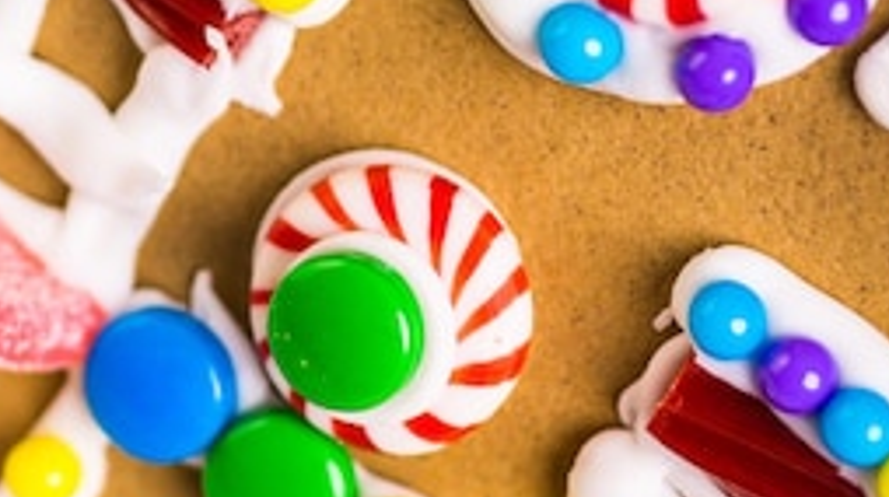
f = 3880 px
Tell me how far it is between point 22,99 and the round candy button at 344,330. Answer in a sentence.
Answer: Taking depth into account, point 22,99 and the round candy button at 344,330 are 42 millimeters apart.
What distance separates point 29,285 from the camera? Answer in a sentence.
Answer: Point 29,285 lies at roughly 341 millimeters from the camera.
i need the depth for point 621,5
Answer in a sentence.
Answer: From the viewpoint of this photo, point 621,5 is 305 millimeters away.
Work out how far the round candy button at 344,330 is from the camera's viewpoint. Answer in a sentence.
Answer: The distance from the camera to the round candy button at 344,330 is 316 millimeters.
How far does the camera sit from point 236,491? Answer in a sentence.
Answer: Judging by eye, point 236,491 is 334 millimeters from the camera.
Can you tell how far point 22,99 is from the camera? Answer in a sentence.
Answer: The z-distance from the camera to point 22,99 is 339 millimeters.
